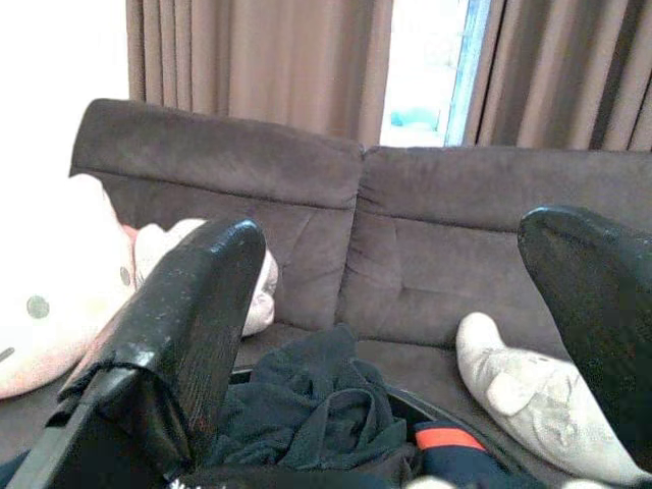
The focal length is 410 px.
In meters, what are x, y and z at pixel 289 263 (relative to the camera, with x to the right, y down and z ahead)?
(-0.085, 0.055, 0.996)

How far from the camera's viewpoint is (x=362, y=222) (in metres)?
1.023

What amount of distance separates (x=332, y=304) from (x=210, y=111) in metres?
0.733

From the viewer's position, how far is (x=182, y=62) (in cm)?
123.6

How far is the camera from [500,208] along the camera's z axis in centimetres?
95.9

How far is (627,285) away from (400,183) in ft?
3.168

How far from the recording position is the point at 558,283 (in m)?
0.093

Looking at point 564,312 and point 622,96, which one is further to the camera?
point 622,96

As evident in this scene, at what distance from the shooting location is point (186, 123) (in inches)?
43.23

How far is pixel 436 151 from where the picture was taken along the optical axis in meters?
1.028

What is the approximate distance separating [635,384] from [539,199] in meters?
0.989

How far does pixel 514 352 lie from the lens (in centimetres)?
74.9

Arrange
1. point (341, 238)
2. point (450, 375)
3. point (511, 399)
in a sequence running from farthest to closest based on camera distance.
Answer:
point (341, 238)
point (450, 375)
point (511, 399)

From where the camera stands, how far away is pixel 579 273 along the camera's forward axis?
85mm

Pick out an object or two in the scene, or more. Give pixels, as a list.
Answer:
- clothes (307, 409)

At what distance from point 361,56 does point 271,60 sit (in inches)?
10.19

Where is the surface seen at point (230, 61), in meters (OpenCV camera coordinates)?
(-0.270, -0.511, 1.181)

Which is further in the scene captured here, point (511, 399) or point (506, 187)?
point (506, 187)
